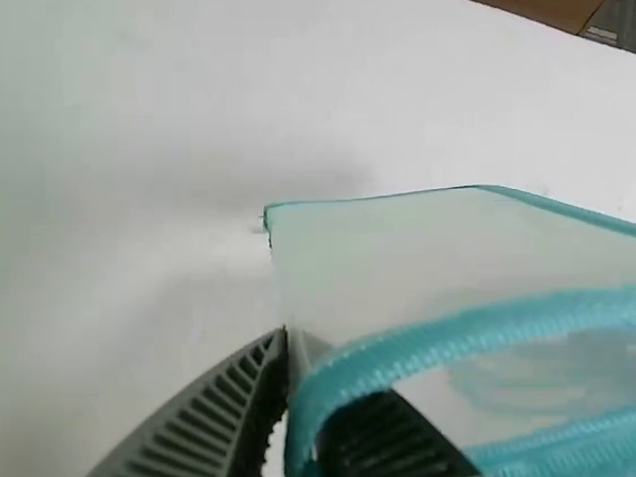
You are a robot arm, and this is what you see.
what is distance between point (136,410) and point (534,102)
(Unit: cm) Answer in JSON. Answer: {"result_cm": 38.9}
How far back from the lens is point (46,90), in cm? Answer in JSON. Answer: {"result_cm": 40.1}
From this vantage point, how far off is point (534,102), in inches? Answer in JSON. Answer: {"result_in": 17.1}
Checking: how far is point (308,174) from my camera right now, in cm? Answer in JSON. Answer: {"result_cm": 39.2}
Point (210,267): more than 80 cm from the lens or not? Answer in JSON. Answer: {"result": false}
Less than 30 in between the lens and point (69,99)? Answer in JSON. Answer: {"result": true}
